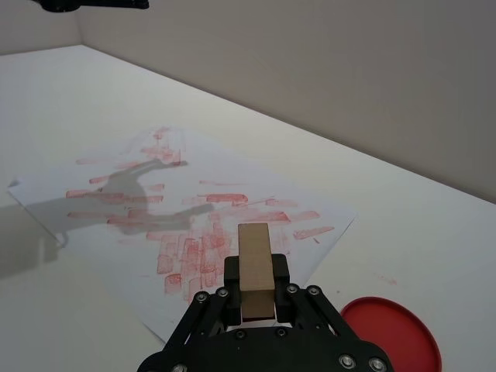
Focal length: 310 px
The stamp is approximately 1.7cm in width.
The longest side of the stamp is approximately 5.0cm.
